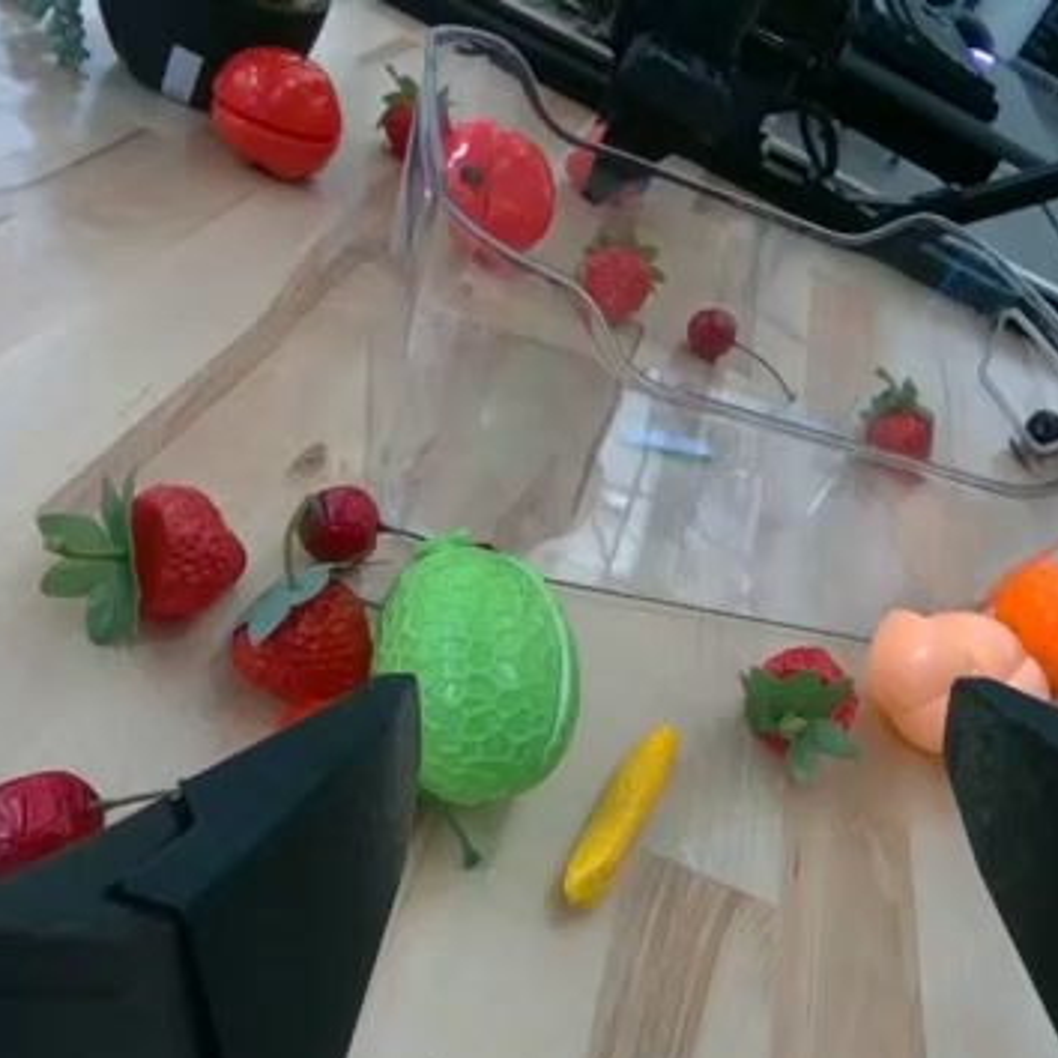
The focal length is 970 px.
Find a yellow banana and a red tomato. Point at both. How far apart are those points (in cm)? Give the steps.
Yellow banana: pixel (641, 775), depth ≈ 22.2 cm
Red tomato: pixel (276, 103), depth ≈ 35.2 cm
Difference in the image plane ≈ 25.0 cm
Depth difference = 35.2 - 22.2 = 13.0 cm
Straight-line distance = √(difference in the image plane² + depth difference²) = √(25.0² + 13.0²) = 28.2 cm
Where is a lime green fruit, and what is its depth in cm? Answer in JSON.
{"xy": [476, 632], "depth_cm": 20.9}
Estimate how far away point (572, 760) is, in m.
0.228
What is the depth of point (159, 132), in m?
0.336
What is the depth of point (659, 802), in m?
0.228
